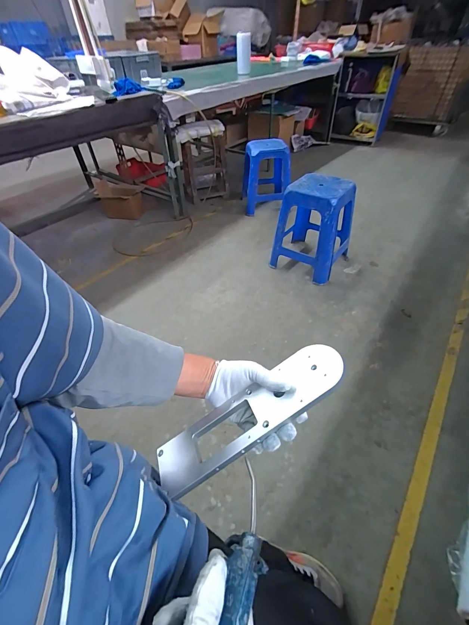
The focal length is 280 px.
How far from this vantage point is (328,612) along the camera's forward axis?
1.345 ft

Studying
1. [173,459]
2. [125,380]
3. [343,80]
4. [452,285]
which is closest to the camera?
[125,380]

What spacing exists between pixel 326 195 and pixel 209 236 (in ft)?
2.869

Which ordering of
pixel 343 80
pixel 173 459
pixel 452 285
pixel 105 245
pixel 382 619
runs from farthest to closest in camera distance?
pixel 343 80 → pixel 105 245 → pixel 452 285 → pixel 382 619 → pixel 173 459

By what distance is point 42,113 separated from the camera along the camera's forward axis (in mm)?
1143

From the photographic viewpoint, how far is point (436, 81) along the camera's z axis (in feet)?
6.132

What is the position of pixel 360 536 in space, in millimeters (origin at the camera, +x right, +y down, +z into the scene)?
(328, 584, 720)

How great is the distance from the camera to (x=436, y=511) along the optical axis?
2.364 feet

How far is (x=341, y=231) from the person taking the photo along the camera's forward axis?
132.2cm

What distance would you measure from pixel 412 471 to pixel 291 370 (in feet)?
2.209

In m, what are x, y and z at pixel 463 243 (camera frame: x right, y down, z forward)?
(1.108, -0.332, 1.337)

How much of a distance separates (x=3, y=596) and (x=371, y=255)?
159.8cm

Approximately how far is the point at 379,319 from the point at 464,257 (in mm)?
550

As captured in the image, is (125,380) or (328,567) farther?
(328,567)

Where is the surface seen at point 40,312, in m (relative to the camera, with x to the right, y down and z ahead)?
(-0.172, 0.000, 0.246)

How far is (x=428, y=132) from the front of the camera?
2.062 m

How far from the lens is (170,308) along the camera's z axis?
1345 mm

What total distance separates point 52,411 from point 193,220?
176.0 centimetres

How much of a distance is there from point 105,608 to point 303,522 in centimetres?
68.3

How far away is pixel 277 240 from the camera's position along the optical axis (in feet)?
4.590

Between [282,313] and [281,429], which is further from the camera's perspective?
[282,313]

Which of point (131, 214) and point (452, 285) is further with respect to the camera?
point (131, 214)

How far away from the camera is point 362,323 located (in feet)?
3.821
